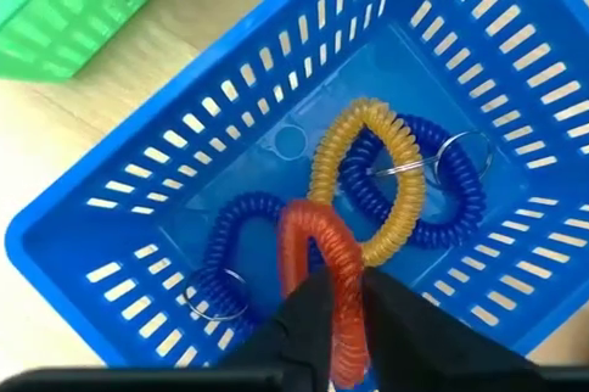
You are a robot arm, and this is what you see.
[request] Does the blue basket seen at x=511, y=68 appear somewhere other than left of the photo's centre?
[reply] Yes.
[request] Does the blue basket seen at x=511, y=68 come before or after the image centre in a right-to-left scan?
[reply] Before.
